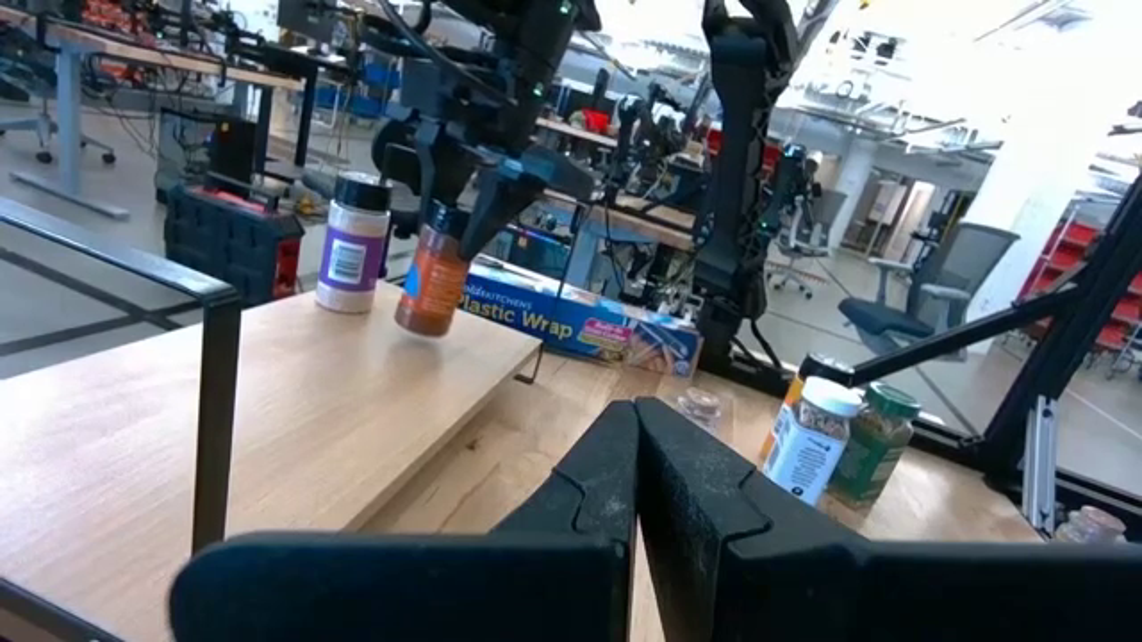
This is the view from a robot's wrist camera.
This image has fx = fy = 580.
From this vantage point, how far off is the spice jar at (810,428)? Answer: approx. 45.3 centimeters
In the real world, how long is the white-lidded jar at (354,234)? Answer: approx. 11.4 centimeters
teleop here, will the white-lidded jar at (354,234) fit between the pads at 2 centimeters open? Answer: no
